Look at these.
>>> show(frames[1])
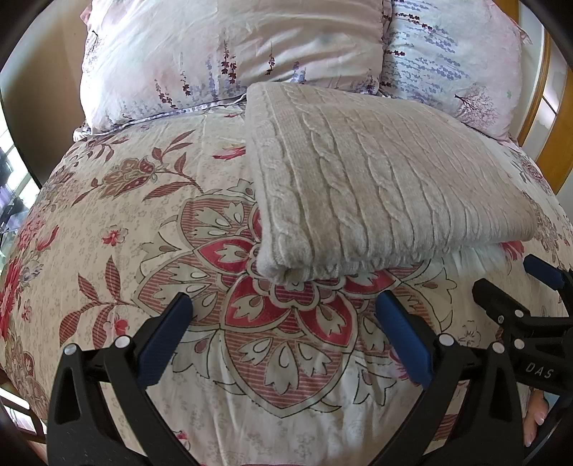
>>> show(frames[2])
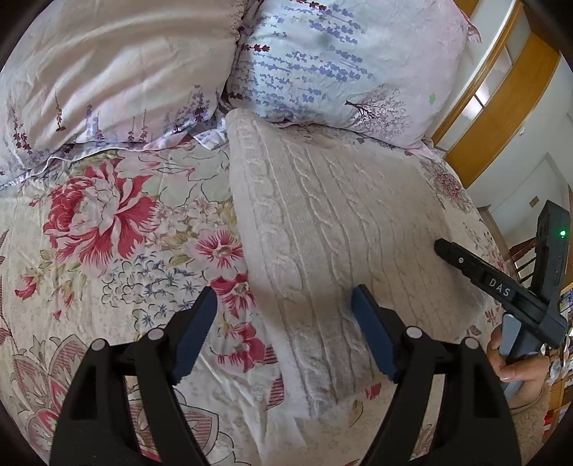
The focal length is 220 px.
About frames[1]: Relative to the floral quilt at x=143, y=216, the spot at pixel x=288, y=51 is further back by 65 millimeters.
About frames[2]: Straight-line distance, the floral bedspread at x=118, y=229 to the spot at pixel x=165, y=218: 40 millimeters.
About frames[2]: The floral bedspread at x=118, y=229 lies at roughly 131 millimeters from the camera.
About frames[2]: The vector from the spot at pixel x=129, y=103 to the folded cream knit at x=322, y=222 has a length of 199 millimeters.
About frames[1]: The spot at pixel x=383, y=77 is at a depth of 285 millimeters.
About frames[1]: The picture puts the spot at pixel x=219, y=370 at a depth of 88 millimeters.
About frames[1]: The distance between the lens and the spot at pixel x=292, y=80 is 251 millimeters.
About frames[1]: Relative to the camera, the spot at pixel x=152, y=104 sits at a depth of 242 millimeters.
